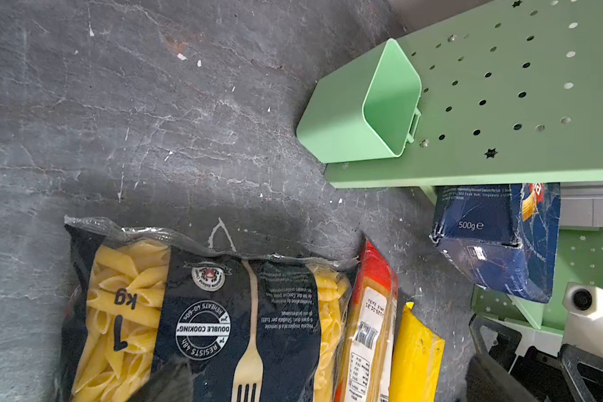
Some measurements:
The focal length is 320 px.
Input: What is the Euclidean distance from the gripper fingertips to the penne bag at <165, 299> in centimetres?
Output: roughly 13.0 centimetres
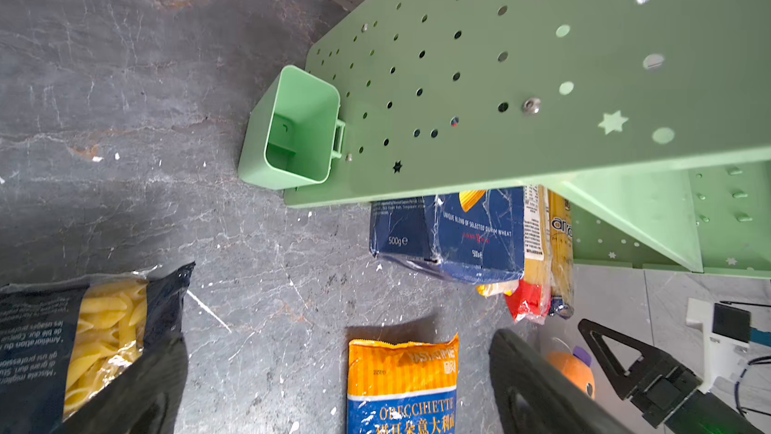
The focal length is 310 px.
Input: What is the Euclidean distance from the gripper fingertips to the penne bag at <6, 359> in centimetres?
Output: roughly 19.9 centimetres
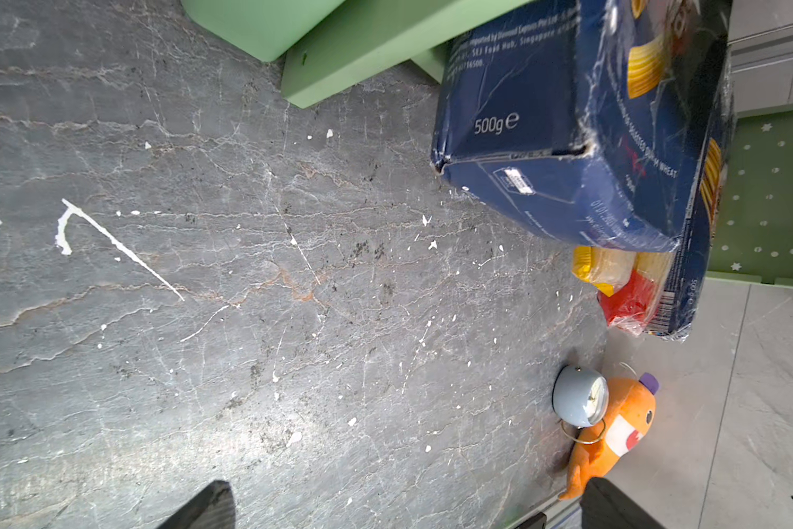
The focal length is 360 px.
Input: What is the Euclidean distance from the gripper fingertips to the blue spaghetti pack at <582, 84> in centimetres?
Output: roughly 12.5 centimetres
